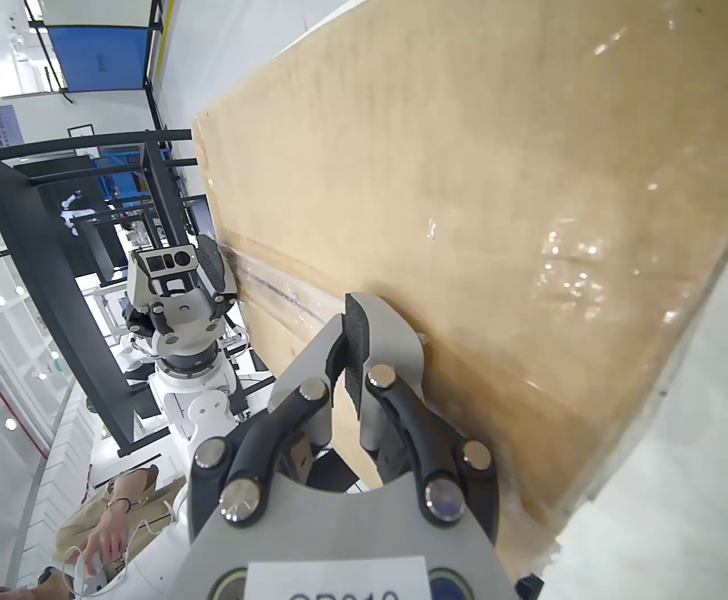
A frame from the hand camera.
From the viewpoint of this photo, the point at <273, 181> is 18.0 cm away.
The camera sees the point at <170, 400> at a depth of 34.6 cm.
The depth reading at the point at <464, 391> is 11.8 cm.
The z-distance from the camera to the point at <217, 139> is 22.2 cm.
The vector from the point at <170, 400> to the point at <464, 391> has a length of 37.6 cm.
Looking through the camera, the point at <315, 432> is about 7.9 cm away.
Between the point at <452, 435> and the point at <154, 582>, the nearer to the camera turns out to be the point at <452, 435>.
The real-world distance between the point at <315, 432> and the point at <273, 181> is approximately 15.9 cm.
